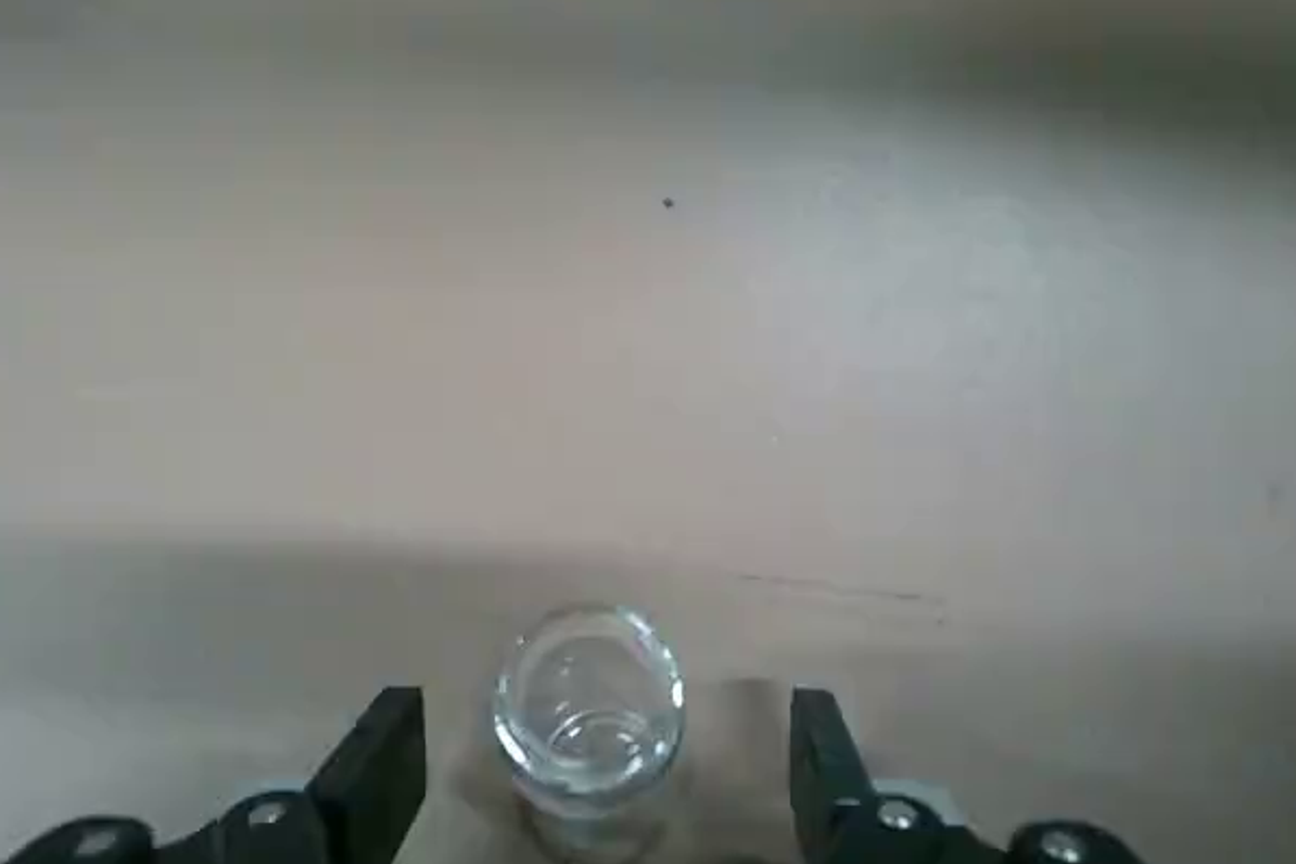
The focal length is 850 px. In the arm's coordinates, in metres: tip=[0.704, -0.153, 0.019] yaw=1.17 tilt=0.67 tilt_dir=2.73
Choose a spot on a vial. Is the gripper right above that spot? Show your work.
Vial: at (591, 717)
Where the gripper would land: (610, 717)
Error right in the image ≈ 0.000 m
Error up in the image ≈ -0.011 m
Image right, in the arm's axes = (cos(yaw), sin(yaw)) = (cos(1.17), sin(1.17)) = (0.390, 0.921)
Image up, in the arm's axes = (-sin(yaw), cos(yaw)) = (-0.921, 0.390)
Move = error right · image right + error up · image up = 0.000 · (0.390, 0.921) + (-0.011) · (-0.921, 0.390) = (0.010, -0.004) m
Target = tip + move = (0.704, -0.153) + (0.010, -0.004) = (0.714, -0.157) m
Distance to move = √(0.010² + (-0.004)²) = 0.011 m
Lined up (within 0.02 m)? 0.011 < 0.02, so yes
